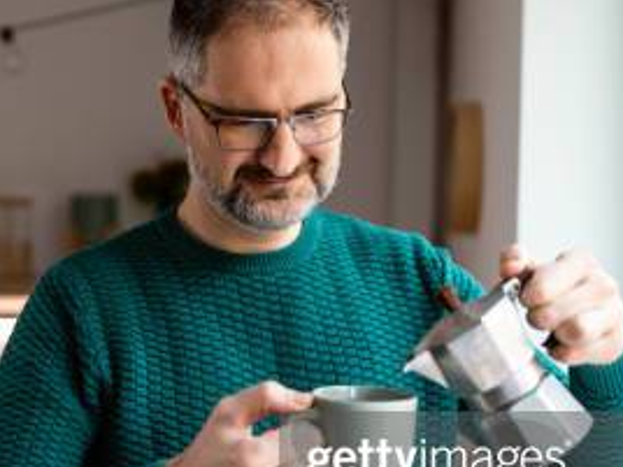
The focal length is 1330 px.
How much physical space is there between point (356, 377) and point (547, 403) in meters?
0.17

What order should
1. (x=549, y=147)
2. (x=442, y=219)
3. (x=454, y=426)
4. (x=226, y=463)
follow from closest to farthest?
1. (x=226, y=463)
2. (x=454, y=426)
3. (x=549, y=147)
4. (x=442, y=219)

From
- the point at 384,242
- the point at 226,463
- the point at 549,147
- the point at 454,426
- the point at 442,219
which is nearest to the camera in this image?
the point at 226,463

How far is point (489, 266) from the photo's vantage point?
214 cm

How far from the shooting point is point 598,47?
1816mm

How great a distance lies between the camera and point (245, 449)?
32.2 inches

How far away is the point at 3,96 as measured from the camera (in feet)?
11.6

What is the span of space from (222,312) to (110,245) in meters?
0.12

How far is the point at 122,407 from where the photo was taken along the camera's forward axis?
1.05 metres

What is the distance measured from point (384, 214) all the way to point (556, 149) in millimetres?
1709

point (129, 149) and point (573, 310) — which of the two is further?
point (129, 149)

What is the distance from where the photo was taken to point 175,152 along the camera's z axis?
3526 mm

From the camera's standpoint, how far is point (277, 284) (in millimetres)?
1117

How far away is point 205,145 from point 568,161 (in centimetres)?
89

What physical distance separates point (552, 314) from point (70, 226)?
8.66 ft

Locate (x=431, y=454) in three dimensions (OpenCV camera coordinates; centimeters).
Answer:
(9, 16, 97)

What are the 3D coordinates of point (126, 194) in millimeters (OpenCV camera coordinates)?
(-491, -107, 3527)

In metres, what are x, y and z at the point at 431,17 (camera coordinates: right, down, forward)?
(0.30, -0.54, 3.47)

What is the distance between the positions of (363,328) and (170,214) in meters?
0.19

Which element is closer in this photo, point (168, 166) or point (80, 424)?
point (80, 424)

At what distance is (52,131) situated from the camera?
11.6 ft

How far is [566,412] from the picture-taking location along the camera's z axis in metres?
1.04

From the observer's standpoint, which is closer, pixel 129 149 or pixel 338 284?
pixel 338 284
